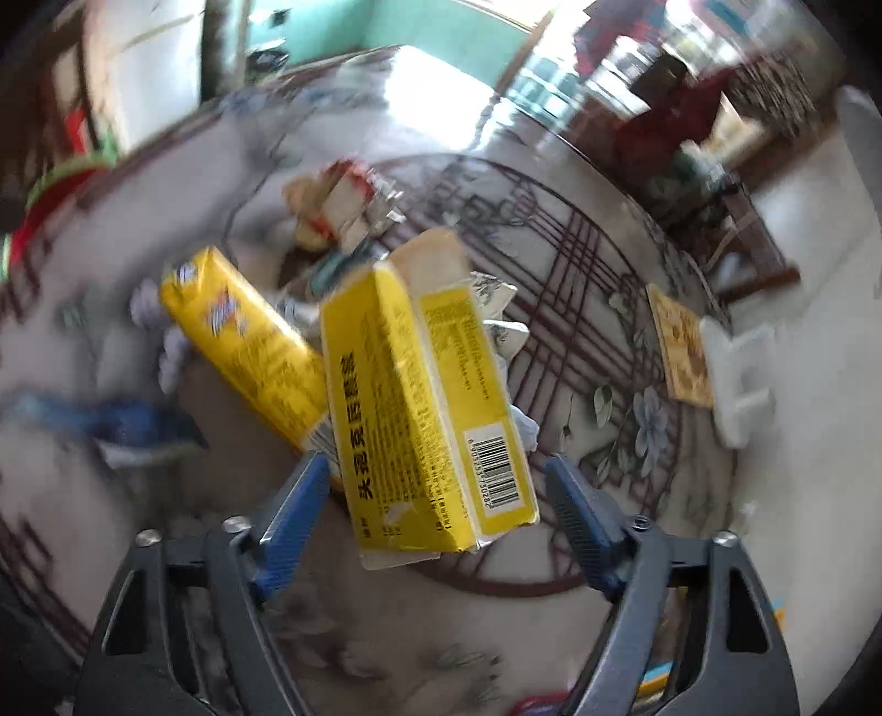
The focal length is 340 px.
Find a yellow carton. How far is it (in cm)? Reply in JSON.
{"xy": [433, 461], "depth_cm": 10.6}
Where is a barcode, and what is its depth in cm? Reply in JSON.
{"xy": [488, 448], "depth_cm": 12.3}
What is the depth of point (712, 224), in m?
0.642
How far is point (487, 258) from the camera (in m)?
0.291
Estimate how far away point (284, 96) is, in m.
0.285
